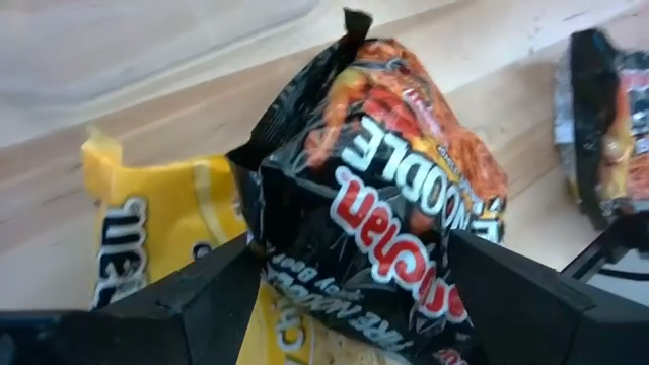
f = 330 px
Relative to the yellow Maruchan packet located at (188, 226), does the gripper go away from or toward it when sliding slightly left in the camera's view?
toward
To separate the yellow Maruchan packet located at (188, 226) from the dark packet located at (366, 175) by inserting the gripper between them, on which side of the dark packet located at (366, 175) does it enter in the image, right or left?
left
